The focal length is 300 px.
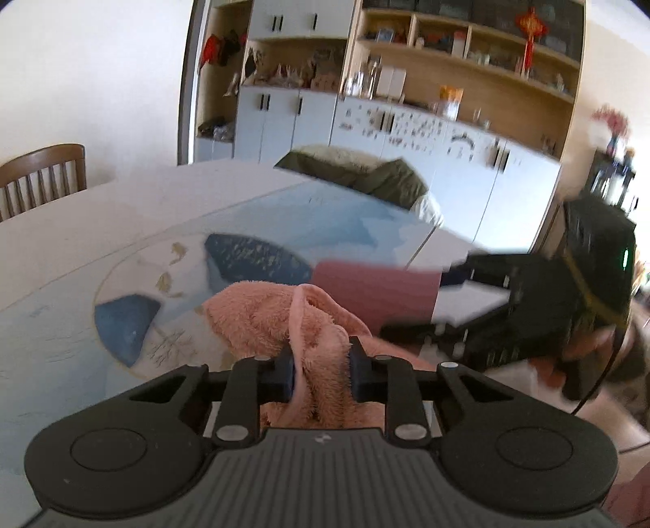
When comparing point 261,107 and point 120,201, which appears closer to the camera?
point 120,201

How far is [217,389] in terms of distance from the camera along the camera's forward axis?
86 millimetres

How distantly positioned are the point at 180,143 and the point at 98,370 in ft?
10.729

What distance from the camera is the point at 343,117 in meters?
2.002

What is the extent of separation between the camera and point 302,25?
1.790m

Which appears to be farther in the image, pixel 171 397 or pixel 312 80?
pixel 312 80

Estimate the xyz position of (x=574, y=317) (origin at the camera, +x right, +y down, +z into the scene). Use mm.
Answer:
(159, 30, 142)

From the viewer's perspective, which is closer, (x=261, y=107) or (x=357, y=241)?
(x=357, y=241)

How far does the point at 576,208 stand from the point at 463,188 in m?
1.892

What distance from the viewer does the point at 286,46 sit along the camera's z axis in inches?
84.38

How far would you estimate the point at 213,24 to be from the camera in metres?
2.185

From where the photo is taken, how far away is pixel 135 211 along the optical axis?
0.410 m

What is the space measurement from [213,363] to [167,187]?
0.433 m

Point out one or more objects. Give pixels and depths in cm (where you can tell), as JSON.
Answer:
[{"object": "table", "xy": [102, 219], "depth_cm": 37.4}, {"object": "cup", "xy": [376, 295], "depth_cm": 22.5}, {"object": "fluffy pink towel", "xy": [280, 321]}]

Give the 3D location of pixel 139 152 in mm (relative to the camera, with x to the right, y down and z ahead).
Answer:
(-831, -534, 1123)

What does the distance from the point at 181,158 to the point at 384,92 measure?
85.39 inches

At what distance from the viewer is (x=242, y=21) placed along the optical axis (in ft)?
7.192

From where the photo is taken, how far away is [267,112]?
2.268 m
